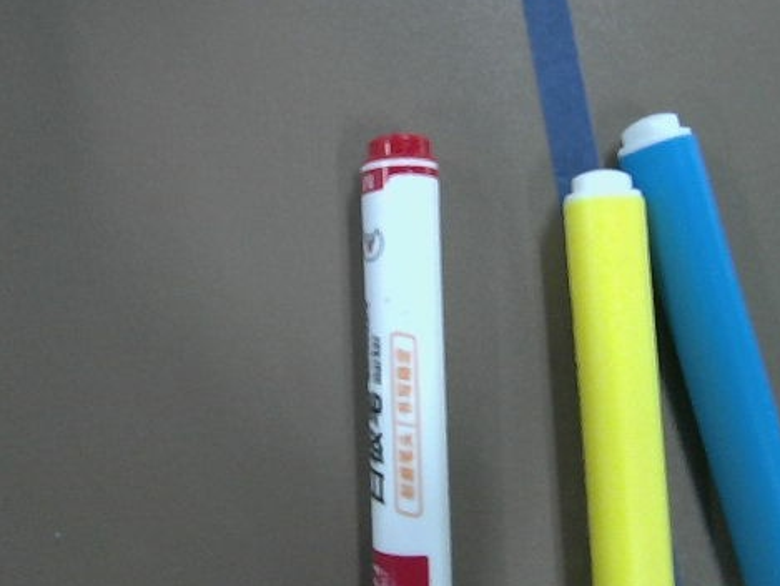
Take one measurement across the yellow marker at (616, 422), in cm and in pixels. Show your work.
Real size ~ 1.4 cm
Edges: (582, 425), (660, 419)
Size in the image = sqrt((660 - 582)**2 + (425 - 419)**2) = 78 px
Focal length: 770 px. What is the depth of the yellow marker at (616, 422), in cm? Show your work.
Depth = focal length * real size / size in the image = 770 * 1.4 / 78 = 13.8 cm
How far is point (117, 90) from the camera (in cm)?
16.0
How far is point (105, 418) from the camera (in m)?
0.154
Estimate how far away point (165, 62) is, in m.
0.160
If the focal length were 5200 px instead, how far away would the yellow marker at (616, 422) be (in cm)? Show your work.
Depth = focal length * real size / size in the image = 5200 * 1.4 / 78 = 93.3 cm
